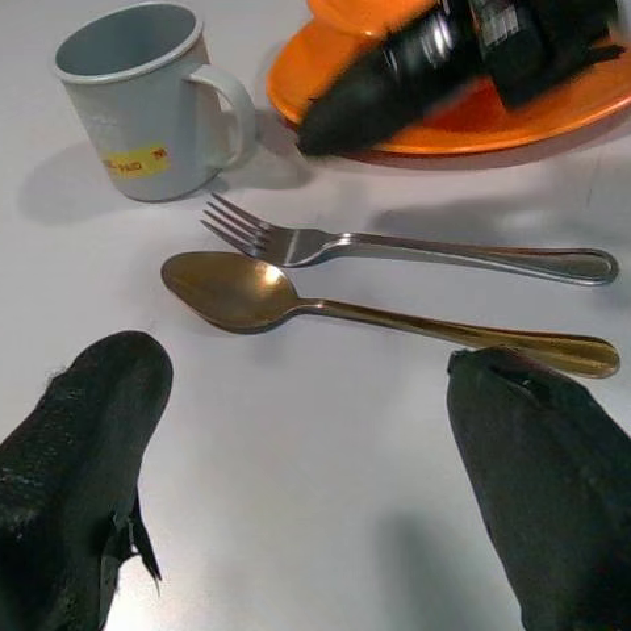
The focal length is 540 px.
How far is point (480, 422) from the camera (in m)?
0.09
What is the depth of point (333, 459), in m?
0.20
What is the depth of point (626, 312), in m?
0.21
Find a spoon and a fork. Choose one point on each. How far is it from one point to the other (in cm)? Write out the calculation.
Spoon: pixel (238, 292), depth: about 25.5 cm
Fork: pixel (283, 246), depth: about 27.0 cm
Gap in the image plane: about 3.2 cm
Depth gap = 27.0 - 25.5 = 1.5 cm
Distance = sqrt(gap in the image plane^2 + depth gap^2) = sqrt(3.2^2 + 1.5^2) = 3.5 cm
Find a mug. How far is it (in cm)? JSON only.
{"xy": [142, 84], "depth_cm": 25.1}
